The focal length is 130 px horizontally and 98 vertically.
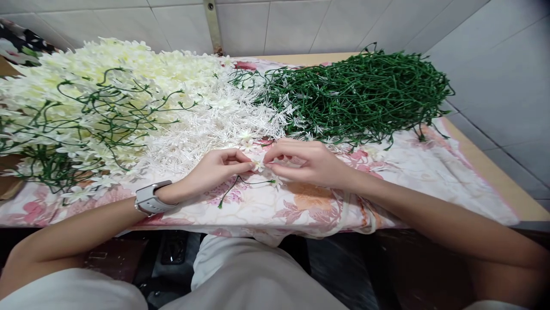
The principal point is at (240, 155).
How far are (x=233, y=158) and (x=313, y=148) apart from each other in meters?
0.121

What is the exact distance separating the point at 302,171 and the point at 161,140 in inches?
9.15

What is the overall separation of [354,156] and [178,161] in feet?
1.033

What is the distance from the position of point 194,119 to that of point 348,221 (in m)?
0.320

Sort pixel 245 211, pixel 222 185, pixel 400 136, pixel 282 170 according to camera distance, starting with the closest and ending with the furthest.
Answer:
1. pixel 282 170
2. pixel 245 211
3. pixel 222 185
4. pixel 400 136

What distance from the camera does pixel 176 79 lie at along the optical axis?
290 millimetres

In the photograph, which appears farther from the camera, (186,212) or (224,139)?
(224,139)

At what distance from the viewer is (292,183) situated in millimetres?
223

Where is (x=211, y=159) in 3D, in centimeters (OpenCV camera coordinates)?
(-4.1, 0.8, 18.8)

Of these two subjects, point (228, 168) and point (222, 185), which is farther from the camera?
point (222, 185)

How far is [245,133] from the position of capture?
0.239 m

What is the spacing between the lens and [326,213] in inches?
7.86

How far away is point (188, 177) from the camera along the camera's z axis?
18.0 centimetres

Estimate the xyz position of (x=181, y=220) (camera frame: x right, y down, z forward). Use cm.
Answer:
(-8.9, 13.2, 20.5)

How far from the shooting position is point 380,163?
0.779 feet

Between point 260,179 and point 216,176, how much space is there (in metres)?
0.087

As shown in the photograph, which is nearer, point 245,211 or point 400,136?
point 245,211

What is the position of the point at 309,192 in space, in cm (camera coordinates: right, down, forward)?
(11.1, 7.9, 21.6)

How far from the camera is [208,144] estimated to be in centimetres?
24.3

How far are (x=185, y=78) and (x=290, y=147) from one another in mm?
310

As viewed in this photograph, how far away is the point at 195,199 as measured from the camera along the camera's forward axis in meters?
0.218

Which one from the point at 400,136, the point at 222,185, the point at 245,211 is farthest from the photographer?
the point at 400,136

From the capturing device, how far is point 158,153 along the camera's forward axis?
23.5cm
